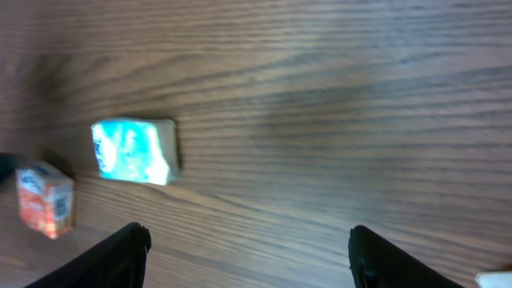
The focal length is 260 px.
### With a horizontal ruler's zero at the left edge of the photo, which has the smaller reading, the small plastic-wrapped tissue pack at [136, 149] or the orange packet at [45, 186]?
the orange packet

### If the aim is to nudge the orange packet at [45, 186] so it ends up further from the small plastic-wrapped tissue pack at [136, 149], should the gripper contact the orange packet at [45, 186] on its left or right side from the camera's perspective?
right

